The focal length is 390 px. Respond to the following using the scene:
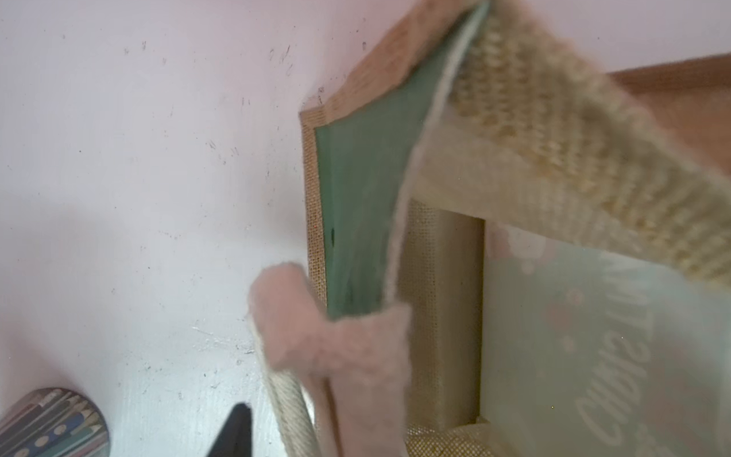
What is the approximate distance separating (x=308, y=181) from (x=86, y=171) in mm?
167

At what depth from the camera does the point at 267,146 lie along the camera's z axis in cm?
27.7

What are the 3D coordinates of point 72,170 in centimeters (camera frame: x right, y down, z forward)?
(-22.0, -4.0, 25.3)

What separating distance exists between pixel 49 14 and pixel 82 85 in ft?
0.177

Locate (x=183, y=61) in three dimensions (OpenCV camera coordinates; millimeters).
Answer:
(-135, -116, 261)

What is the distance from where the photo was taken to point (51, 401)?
0.253 metres

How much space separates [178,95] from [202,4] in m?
0.064

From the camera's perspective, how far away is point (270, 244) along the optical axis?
285 millimetres

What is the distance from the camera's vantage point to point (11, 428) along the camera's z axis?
0.222m

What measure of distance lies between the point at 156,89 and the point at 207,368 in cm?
20.3

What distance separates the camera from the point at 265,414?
0.298 m

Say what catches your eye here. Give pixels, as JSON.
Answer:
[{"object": "pale handle", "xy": [317, 342]}]

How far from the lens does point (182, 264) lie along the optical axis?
27.5 centimetres

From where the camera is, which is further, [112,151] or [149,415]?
[149,415]

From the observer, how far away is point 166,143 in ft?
0.865

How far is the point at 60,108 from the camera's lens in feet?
0.812

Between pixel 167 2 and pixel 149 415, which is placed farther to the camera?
pixel 149 415

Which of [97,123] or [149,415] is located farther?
[149,415]
